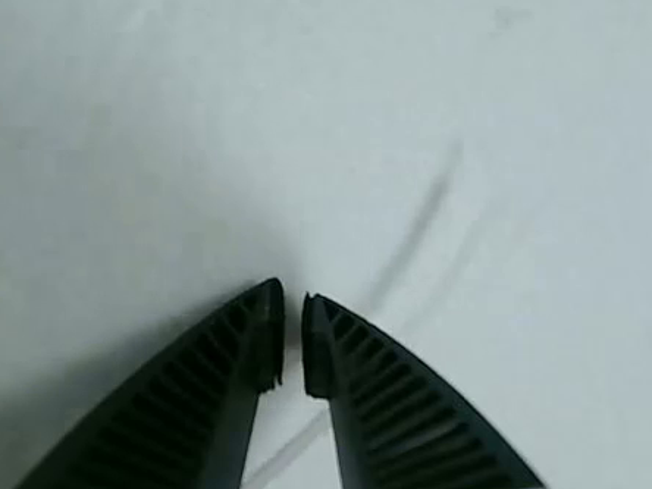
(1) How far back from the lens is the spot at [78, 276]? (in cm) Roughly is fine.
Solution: 11 centimeters.
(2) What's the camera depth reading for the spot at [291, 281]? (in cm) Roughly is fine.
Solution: 13 centimeters.
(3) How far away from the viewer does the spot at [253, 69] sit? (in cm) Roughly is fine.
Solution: 12 centimeters.
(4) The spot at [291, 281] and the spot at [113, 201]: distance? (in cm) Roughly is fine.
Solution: 4 centimeters.
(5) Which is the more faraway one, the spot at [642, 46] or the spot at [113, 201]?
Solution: The spot at [642, 46].
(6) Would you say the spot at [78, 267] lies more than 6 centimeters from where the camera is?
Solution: Yes.
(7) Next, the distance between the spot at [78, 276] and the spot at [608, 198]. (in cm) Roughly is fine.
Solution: 13 centimeters.
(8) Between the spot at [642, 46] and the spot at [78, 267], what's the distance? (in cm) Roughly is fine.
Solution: 15 centimeters.
